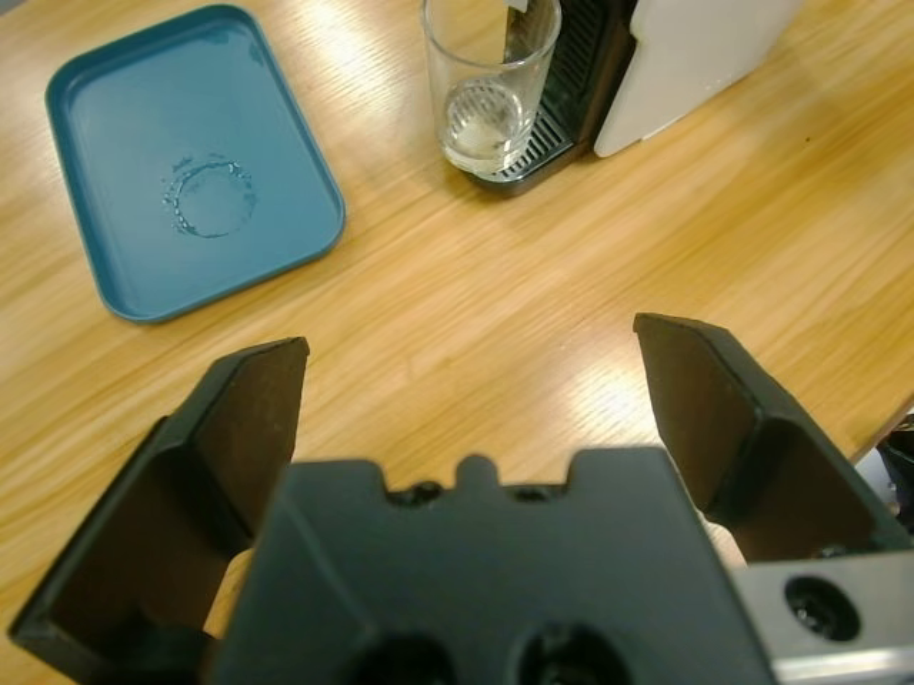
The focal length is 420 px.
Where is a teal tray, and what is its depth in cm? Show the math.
Pixel: (193, 157)
Endpoints: (73, 208), (300, 114)
Apparent size = √((300 - 73)² + (208 - 114)²) = 246 px
Actual size ≈ 17.0 cm
Depth = focal length × actual size / apparent size = 420 × 17.0 / 246 = 29.0 cm
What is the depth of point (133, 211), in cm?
29.6
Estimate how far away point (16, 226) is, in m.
0.292
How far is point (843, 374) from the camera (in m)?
0.295
